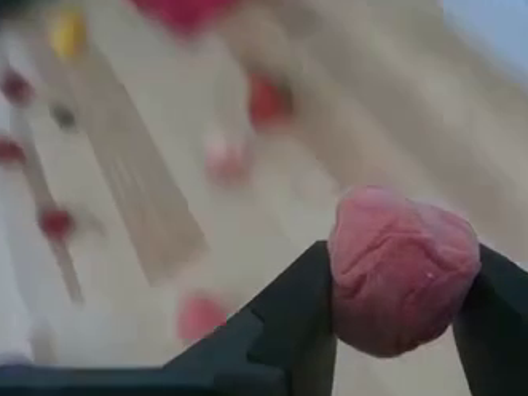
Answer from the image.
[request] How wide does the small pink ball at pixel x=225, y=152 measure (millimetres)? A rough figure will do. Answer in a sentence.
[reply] The real width of the small pink ball at pixel x=225, y=152 is roughly 31mm.
